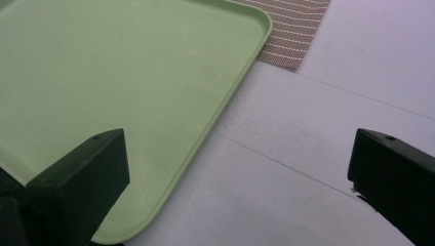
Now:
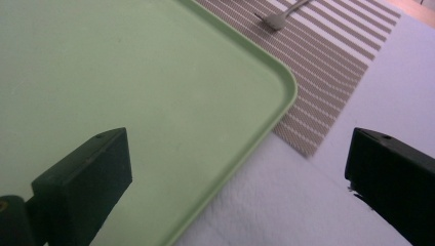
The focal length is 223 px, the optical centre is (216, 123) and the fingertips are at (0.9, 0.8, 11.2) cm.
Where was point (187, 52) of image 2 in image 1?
[176, 26]
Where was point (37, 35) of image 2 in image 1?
[61, 50]
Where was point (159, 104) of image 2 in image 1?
[163, 67]
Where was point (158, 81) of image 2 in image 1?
[159, 52]
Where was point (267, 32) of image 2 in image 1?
out of view
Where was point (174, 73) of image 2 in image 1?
[170, 42]
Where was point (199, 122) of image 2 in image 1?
[198, 70]
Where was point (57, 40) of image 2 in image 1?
[76, 49]
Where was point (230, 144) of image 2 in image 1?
[226, 78]
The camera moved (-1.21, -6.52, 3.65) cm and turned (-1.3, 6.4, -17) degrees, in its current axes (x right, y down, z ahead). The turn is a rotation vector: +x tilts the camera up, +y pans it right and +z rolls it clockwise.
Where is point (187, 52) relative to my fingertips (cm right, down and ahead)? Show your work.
Same point in image 1: (176, 26)
Lens distortion: small
Corrected for the turn = (176, 26) rotated by (1.3, -6.4, 17) degrees = (182, 7)
Disparity in y = 7 - 52 = -45 px
Pixels from centre = 7 - 123 = -116 px
Depth = (focal length · move down - pixels from centre · move ahead) / disparity = (223 · (-6.52) - (-116) · 3.65) / (-45) = (-1453.96 - (-423.4)) / (-45) = -1030.56 / (-45) = 22.9 cm
Right of the camera = (x - centre x) · depth / focal length = (187 - 216) · 22.9 / 223 = -3.0 cm
Down from the camera = (y - centre y) · depth / focal length = (52 - 123) · 22.9 / 223 = -7.3 cm
Offset = (right, down, depth) - fingertips = (-3.0, -7.3, 22.9) - (0.9, 0.8, 11.2) = (-3.9, -8.1, 11.7) cm
If I closed now, would that point be between the fingertips? no
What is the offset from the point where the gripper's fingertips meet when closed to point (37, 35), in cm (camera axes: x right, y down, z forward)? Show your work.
Same point in image 1: (61, 50)
Lens distortion: small
Corrected for the turn = (61, 50) rotated by (1.3, -6.4, 17) degrees = (52, -12)
Disparity in y = -12 - 35 = -47 px
Pixels from centre = -12 - 123 = -135 px
Depth = (focal length · move down - pixels from centre · move ahead) / disparity = (223 · (-6.52) - (-135) · 3.65) / (-47) = (-1453.96 - (-492.75)) / (-47) = -961.21 / (-47) = 20.5 cm
Right of the camera ≈ -16.6 cm
Down from the camera ≈ -8.2 cm
Offset = (right, down, depth) - fingertips = (-16.6, -8.2, 20.5) - (0.9, 0.8, 11.2) = (-17.5, -9.0, 9.3) cm
If I closed now, would that point be between the fingertips? no
